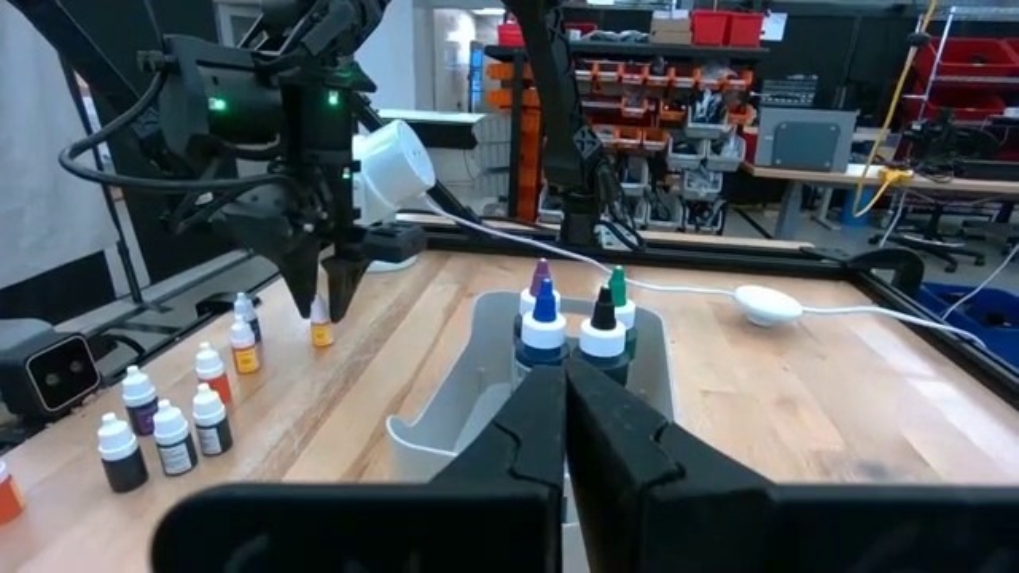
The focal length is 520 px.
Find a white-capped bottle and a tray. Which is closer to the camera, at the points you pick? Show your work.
White-capped bottle: pixel (175, 443), depth ~ 31.3 cm
Tray: pixel (472, 392), depth ~ 38.0 cm
Compare the depths: 31.3 < 38.0
Closer: white-capped bottle
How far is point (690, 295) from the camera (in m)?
0.618
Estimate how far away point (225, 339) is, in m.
0.481
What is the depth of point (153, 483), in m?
0.313
